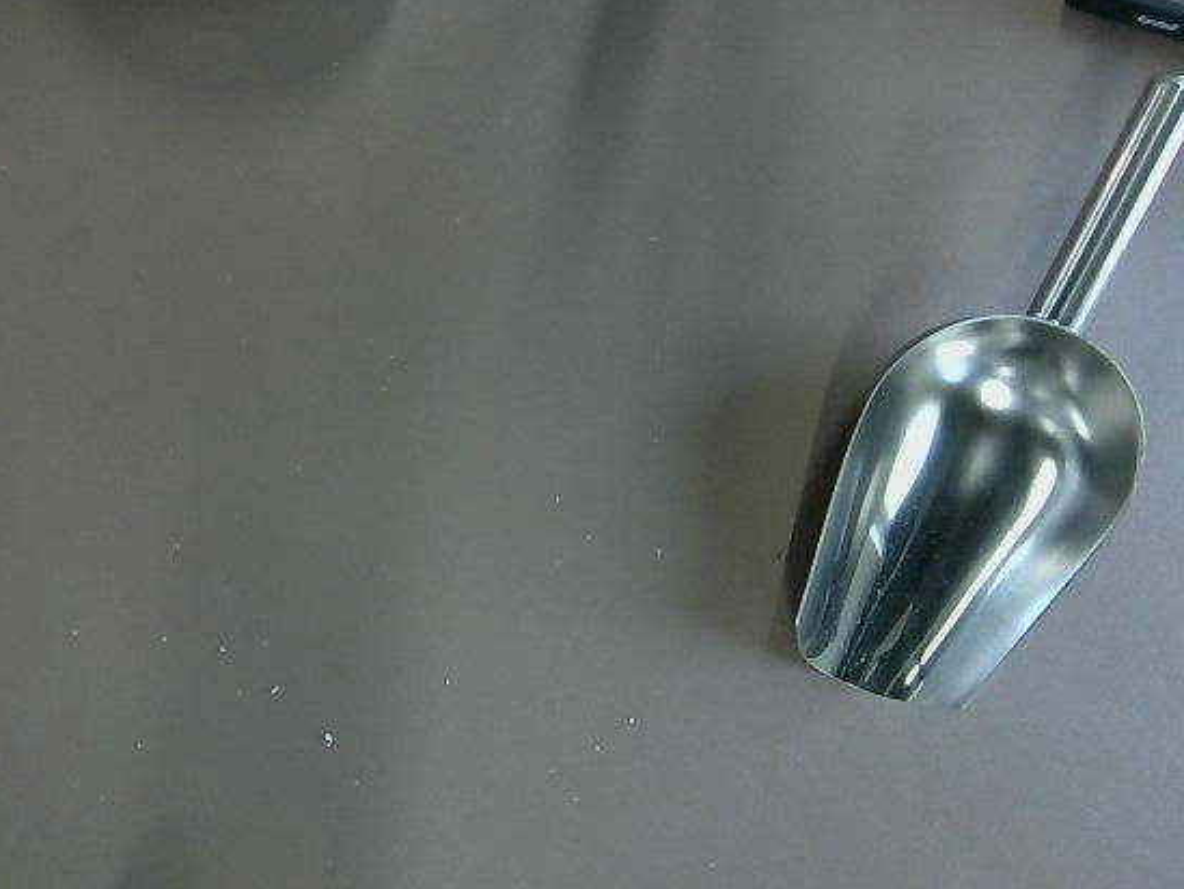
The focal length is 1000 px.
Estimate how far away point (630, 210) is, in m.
0.382
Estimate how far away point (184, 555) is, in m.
0.373
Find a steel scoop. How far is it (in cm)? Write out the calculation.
Pixel: (995, 449)
Endpoints: (945, 327), (1132, 483)
Apparent size = sqrt((1132 - 945)^2 + (483 - 327)^2) = 244 px
Real size: about 8.3 cm
Depth = focal length * real size / apparent size = 1000 * 8.3 / 244 = 34.0 cm
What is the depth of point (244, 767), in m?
0.370
